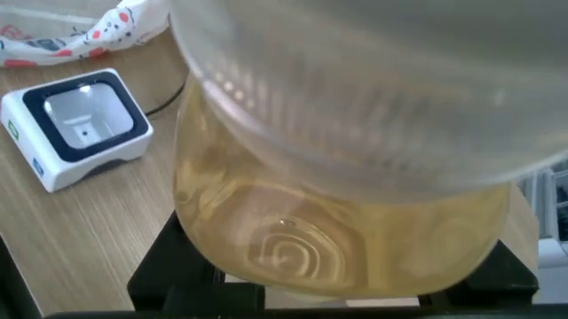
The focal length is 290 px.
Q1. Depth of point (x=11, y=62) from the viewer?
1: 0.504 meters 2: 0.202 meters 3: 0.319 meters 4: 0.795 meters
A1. 3

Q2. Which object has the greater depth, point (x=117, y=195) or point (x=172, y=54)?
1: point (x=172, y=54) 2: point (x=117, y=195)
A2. 1

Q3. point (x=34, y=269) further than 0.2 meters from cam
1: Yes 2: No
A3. 1

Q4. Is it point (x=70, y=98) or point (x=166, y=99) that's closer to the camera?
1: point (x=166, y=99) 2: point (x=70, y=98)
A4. 2

